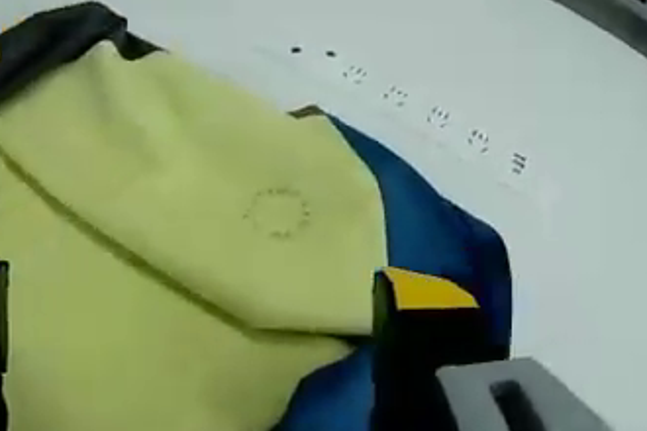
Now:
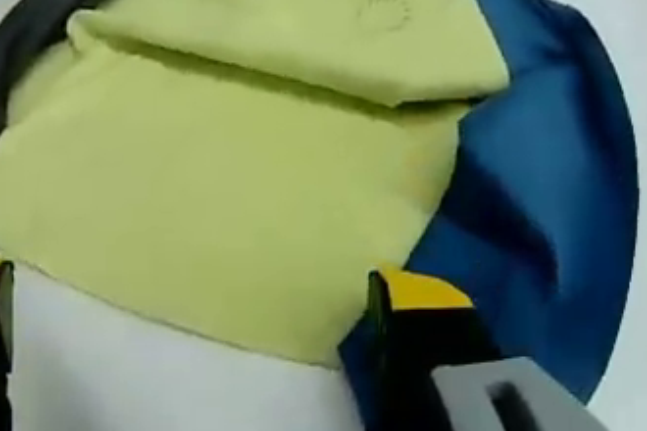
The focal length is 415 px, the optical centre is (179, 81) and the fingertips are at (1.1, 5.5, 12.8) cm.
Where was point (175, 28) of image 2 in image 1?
[61, 171]
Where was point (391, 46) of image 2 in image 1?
[271, 258]
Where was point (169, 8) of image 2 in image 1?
[66, 138]
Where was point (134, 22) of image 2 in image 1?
[24, 151]
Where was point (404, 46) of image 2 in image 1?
[285, 262]
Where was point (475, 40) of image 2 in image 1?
[363, 272]
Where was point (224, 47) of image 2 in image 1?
[102, 212]
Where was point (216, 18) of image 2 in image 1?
[107, 167]
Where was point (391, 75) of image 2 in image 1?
[258, 295]
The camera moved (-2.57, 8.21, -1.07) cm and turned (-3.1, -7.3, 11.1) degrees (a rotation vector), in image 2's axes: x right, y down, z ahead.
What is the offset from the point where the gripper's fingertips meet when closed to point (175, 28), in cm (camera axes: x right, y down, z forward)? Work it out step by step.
Match in image 1: (61, 171)
Lens distortion: small
With the camera's turn undone = (61, 171) rotated by (3.1, 7.3, -11.1) degrees = (134, 161)
Shift in y = 161 - 28 = 133 px
Pixels from centre = 161 - 81 = 80 px
Depth = (focal length * move down - pixels from centre * move ahead) / shift = (415 * 8.21 - 80 * (-1.07)) / 133 = (3407.15 - (-85.6)) / 133 = 3492.75 / 133 = 26.3 cm
Right of the camera = (x - centre x) * depth / focal length = (175 - 179) * 26.3 / 415 = -0.3 cm
Down from the camera = (y - centre y) * depth / focal length = (28 - 81) * 26.3 / 415 = -3.4 cm
From the fingertips = (right, down, depth) - fingertips = (-0.3, -3.4, 26.3) - (1.1, 5.5, 12.8) = (-1.4, -8.9, 13.5) cm
Would the fingertips close on that exact spot? no
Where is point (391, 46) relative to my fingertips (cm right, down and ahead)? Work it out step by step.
Match in image 1: (271, 258)
Lens distortion: too large to triangulate
Estimated depth ≈ 19.3 cm
Right of the camera ≈ 10.9 cm
Down from the camera ≈ -1.8 cm
From the fingertips = (right, down, depth) - fingertips = (10.9, -1.8, 19.3) - (1.1, 5.5, 12.8) = (9.8, -7.3, 6.5) cm
Would the fingertips close on that exact spot? no
